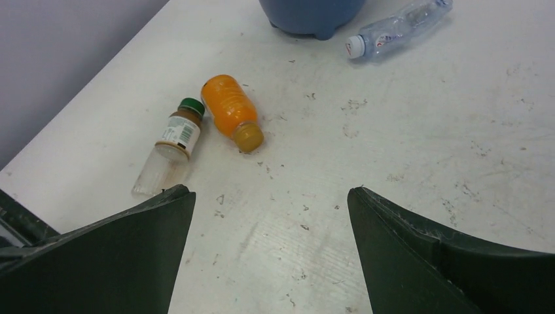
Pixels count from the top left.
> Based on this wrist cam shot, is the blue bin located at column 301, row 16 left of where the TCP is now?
no
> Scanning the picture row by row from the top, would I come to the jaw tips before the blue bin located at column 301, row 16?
no
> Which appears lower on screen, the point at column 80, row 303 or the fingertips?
the point at column 80, row 303
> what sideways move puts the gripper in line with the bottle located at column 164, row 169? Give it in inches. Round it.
left: 6 in
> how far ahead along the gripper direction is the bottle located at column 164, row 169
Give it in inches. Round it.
~6 in
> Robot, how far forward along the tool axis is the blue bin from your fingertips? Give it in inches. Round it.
~16 in
